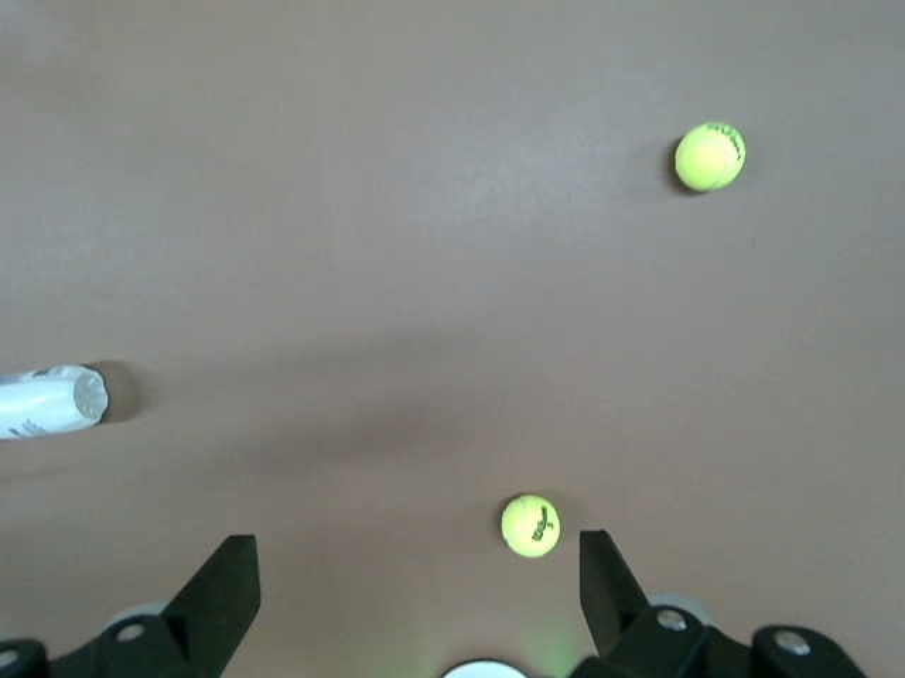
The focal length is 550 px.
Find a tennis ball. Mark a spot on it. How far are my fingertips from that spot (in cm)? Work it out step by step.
Where the fingertips would meet: at (419, 540), depth ≈ 16.4 cm
Tennis ball: at (711, 149), depth ≈ 55.0 cm
Ahead = object depth - fingertip depth = 55.0 - 16.4 = 38.6 cm
Right of the fingertips ≈ 27.0 cm
Down from the fingertips ≈ -25.5 cm
Straight-line distance = sqrt(ahead^2 + right^2 + down^2) = sqrt(38.6^2 + 27.0^2 + (-25.5)^2) = 53.6 cm
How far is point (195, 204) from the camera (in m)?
0.61
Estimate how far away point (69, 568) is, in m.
0.69
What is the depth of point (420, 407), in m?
0.65
